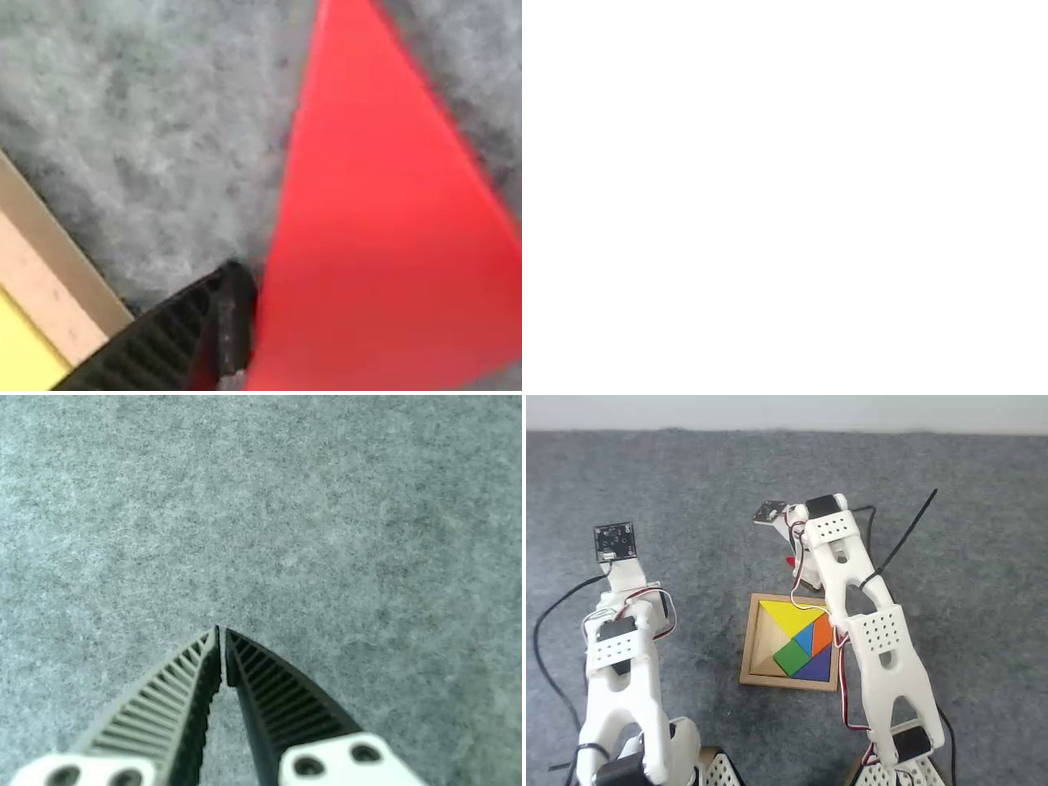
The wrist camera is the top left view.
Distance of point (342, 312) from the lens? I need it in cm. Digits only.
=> 10.7
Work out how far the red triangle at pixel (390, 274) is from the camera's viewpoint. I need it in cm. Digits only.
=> 10.2
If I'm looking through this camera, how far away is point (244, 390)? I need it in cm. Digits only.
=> 12.0
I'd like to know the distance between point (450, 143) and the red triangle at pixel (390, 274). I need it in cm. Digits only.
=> 2.4
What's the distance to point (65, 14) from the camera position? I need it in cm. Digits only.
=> 9.4
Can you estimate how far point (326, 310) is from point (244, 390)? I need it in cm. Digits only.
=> 2.4
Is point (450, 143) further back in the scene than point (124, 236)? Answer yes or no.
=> no
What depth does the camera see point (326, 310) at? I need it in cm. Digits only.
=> 10.7
